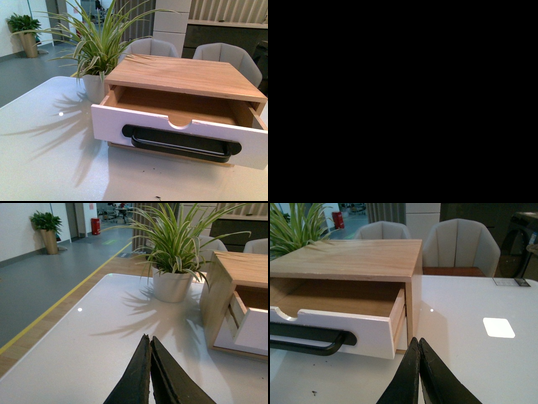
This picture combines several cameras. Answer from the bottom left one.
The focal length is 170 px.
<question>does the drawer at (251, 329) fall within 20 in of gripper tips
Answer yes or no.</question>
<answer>yes</answer>
